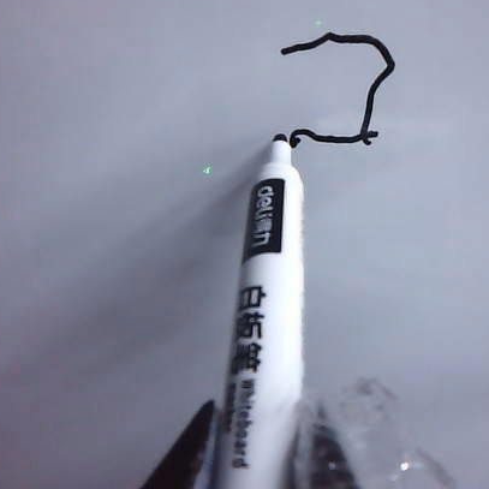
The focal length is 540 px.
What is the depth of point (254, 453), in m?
0.085
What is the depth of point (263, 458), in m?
0.085
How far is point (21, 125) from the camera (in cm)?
18.8
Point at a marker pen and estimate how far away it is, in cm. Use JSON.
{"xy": [264, 371], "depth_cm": 9.5}
